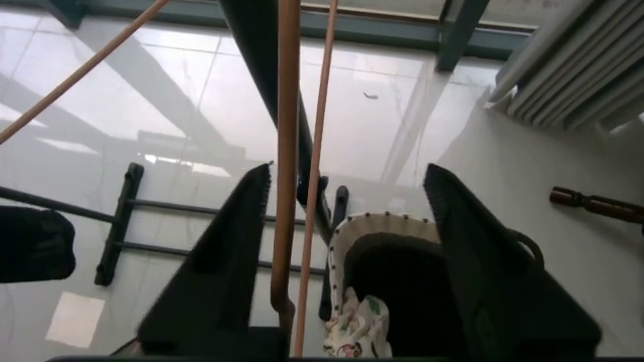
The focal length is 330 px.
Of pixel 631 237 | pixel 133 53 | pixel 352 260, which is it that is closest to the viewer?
pixel 352 260

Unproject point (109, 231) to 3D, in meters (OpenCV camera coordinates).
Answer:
(-0.702, 0.166, 1.074)

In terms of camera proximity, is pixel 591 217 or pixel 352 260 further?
pixel 591 217

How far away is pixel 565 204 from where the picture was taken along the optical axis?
95.8 centimetres

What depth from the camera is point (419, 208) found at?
102.3 centimetres

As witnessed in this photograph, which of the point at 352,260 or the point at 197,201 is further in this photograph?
the point at 197,201

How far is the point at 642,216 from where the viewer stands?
0.840 m

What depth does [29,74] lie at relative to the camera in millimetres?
1244

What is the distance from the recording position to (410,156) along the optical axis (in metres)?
1.070

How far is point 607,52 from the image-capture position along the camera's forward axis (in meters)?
0.755

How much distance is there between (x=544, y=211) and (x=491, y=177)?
0.605ft

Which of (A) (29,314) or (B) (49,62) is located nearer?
(A) (29,314)

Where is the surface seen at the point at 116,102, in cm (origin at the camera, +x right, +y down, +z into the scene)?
(-75.5, -29.7, 119.5)

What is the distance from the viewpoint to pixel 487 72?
1.111 m

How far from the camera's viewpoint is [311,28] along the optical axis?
1.163m

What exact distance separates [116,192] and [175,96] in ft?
1.306

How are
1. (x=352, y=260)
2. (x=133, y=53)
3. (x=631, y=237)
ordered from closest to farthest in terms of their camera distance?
1. (x=352, y=260)
2. (x=631, y=237)
3. (x=133, y=53)

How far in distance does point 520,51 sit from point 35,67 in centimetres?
172.0

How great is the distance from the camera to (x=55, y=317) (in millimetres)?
1011

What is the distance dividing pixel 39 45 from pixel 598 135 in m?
2.058

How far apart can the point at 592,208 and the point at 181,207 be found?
4.061 feet

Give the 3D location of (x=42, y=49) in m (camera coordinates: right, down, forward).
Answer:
(-1.098, -0.525, 1.269)

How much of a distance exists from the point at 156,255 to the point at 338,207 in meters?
0.608
